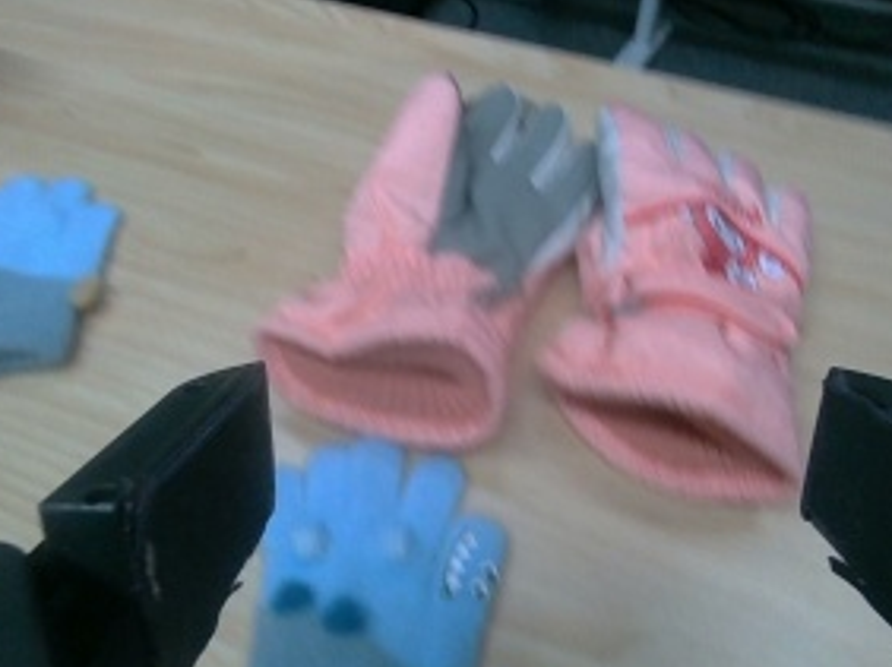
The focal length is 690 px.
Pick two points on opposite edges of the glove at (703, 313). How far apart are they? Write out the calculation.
True size ≈ 8.3 cm
Edge pixels: (582, 284), (797, 336)
Size in the image = √((797 - 582)² + (336 - 284)²) = 221 px
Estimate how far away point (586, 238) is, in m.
0.289
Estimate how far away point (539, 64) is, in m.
0.439
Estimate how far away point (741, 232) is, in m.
0.287
